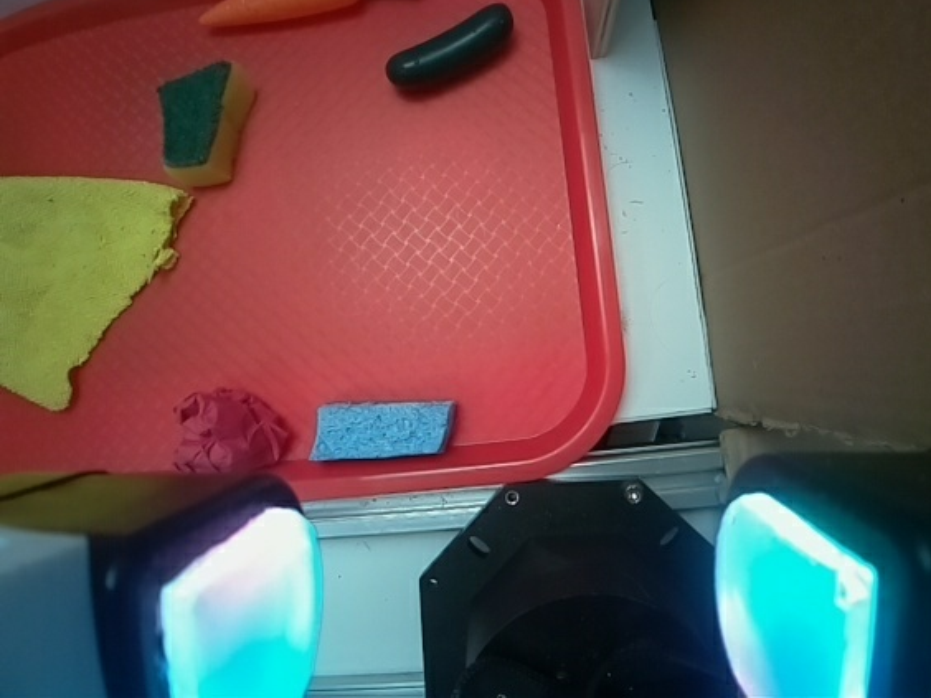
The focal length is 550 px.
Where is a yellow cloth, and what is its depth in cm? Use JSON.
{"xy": [83, 240], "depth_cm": 30.6}
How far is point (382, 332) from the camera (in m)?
0.298
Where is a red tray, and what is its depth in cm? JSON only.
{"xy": [401, 248], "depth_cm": 30.2}
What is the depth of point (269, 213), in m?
0.304
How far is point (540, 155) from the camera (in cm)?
30.4
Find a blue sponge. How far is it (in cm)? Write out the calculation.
Pixel: (354, 429)
Edge pixels: (317, 431), (448, 431)
Span in pixels = 448 - 317 = 131 px
Real span ~ 6.7 cm
Depth = focal length * real span / span in pixels = 550 * 6.7 / 131 = 28.1 cm
